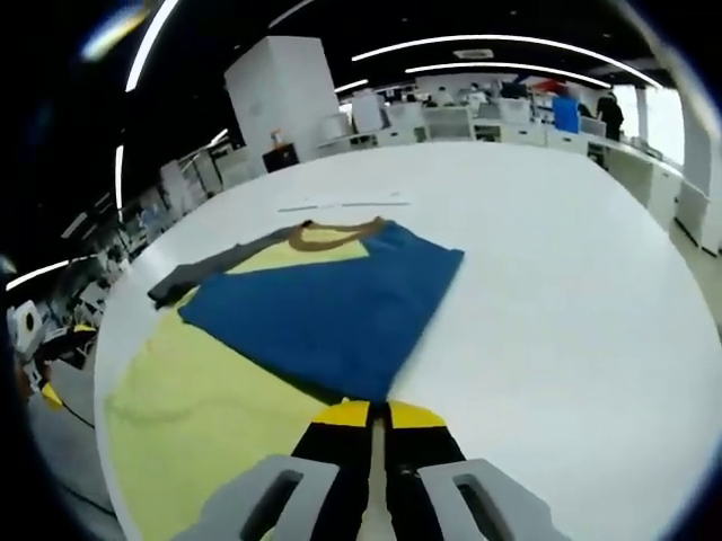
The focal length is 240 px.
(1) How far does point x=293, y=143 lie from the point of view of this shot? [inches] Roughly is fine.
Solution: Point x=293, y=143 sits about 93in away.
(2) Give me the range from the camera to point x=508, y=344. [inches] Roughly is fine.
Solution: I'd estimate 5in.
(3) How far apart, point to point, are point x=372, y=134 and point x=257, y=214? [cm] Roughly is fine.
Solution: Around 209cm, point to point.
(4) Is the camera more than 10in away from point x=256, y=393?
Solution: No.
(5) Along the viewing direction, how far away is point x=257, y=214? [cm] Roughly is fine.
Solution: Approximately 49cm.
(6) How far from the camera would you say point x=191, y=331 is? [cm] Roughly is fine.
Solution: It's 20cm away.
